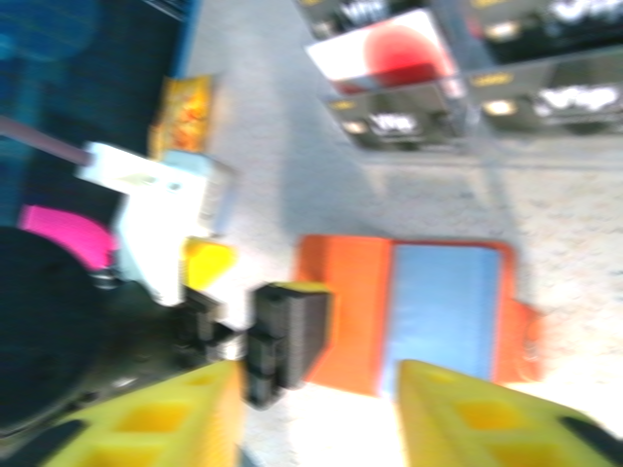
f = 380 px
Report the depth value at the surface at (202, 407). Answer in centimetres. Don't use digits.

Seven centimetres.

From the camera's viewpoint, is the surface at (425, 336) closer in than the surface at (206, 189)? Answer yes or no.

No.

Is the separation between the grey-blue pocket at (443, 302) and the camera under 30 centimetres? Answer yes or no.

Yes.

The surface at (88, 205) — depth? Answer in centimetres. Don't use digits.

Sixty-three centimetres.

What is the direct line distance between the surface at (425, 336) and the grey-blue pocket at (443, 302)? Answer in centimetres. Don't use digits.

Two centimetres.

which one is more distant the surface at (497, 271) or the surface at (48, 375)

The surface at (497, 271).

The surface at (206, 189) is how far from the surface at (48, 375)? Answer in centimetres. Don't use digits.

Eleven centimetres.

